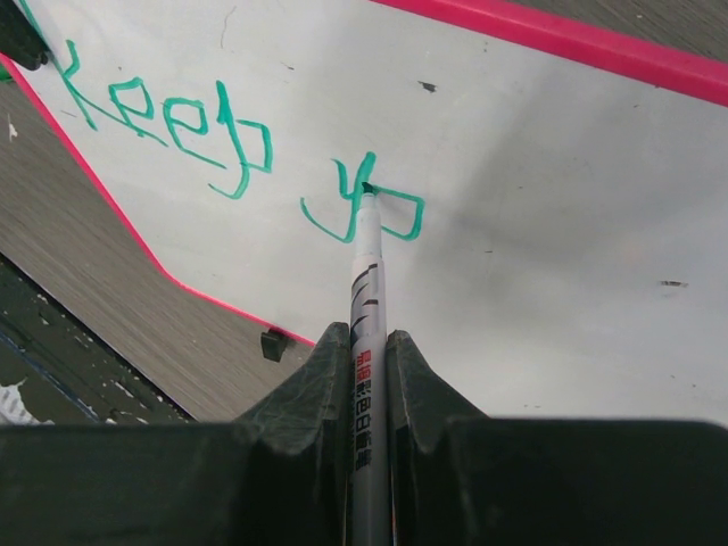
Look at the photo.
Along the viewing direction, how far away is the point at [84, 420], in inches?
Maybe 17.7 inches.
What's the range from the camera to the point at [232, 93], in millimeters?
171 millimeters, roughly.
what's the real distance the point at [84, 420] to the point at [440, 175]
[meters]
About 0.435 meters.
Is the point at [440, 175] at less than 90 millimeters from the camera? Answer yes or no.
No
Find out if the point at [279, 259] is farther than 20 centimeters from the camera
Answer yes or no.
Yes
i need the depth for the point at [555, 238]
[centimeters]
It's about 15.9 centimeters away.
